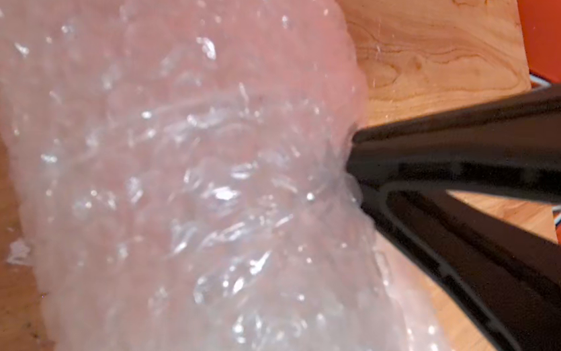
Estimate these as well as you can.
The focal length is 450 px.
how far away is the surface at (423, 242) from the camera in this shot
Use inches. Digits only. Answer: 4.7
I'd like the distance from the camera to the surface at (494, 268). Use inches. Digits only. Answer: 4.4
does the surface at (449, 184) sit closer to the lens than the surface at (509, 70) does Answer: yes
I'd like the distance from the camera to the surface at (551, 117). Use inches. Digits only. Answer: 3.5
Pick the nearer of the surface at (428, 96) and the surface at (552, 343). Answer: surface at (552, 343)
